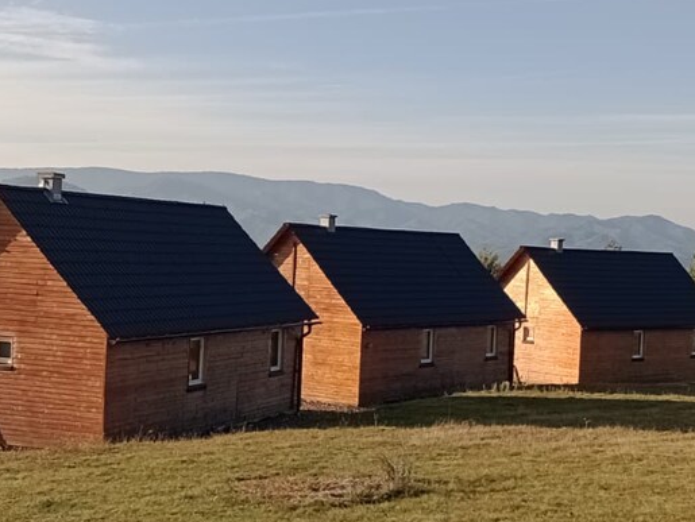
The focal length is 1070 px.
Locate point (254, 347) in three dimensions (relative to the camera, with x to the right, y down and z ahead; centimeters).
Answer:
(-271, 255, 3133)

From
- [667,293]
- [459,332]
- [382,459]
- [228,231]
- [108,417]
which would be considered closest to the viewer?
[382,459]

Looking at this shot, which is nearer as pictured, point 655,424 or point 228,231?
point 655,424

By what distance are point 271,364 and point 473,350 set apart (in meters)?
12.0

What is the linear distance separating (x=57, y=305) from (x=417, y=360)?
1662 cm

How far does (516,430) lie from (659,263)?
2704 centimetres

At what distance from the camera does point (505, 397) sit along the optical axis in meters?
37.6

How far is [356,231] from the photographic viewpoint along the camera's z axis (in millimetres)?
40819

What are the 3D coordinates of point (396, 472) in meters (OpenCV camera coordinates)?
(0.85, 3.68, 18.38)

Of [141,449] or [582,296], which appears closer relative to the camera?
[141,449]

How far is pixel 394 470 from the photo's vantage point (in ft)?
60.8

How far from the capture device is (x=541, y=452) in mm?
21767

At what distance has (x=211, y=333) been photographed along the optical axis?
2889 centimetres

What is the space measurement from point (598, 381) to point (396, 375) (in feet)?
35.9

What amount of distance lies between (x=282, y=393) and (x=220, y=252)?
15.5 feet

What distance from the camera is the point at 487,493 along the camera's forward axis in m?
17.2

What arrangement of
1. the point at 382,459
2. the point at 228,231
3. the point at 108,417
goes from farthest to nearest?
the point at 228,231, the point at 108,417, the point at 382,459

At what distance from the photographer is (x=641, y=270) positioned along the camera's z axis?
49.2m

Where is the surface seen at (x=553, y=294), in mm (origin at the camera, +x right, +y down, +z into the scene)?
(8789, 1463, 45218)

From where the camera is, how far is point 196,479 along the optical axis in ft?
62.2

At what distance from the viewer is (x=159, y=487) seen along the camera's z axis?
18.4m

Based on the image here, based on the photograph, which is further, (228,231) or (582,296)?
(582,296)

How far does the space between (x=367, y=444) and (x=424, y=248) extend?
67.2 ft
